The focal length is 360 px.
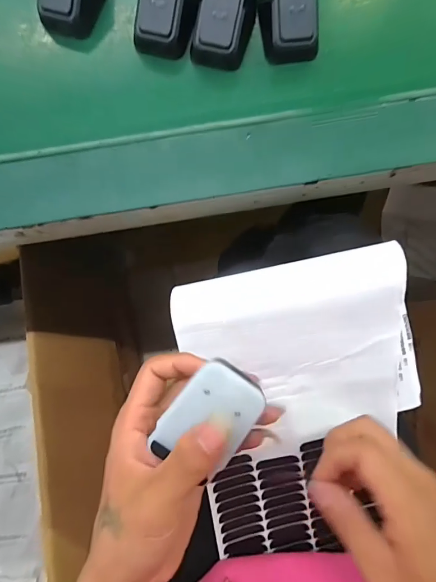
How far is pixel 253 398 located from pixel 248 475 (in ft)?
0.48

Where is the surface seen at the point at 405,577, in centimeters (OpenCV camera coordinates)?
(10.4, 15.8, 20.8)

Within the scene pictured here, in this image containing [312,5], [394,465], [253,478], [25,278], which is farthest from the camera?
[25,278]

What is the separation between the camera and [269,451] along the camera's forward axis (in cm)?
31.3

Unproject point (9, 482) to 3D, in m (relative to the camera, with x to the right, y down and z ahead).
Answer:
(-0.342, 0.312, 0.594)

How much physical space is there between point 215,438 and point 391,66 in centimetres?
139.1

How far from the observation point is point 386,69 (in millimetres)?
1177

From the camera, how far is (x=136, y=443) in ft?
0.72

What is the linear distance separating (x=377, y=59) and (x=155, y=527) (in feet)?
4.67

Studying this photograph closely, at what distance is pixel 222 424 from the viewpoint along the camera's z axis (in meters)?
0.19

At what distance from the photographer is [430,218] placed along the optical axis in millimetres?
985

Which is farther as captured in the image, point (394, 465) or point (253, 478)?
point (253, 478)

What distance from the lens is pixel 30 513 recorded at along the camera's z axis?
58.8 centimetres

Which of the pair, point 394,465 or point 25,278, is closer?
point 394,465

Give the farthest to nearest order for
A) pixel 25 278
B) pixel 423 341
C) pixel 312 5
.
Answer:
1. pixel 423 341
2. pixel 25 278
3. pixel 312 5

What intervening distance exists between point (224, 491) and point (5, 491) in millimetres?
477

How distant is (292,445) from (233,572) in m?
0.11

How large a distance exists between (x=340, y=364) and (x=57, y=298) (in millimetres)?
499

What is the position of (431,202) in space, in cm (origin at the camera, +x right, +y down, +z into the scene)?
(57.5, -23.9, 97.0)

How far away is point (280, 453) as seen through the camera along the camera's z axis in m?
0.31

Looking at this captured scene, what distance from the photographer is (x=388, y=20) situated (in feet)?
3.57

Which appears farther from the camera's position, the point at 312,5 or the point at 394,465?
the point at 312,5

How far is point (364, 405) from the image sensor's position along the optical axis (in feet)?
0.99
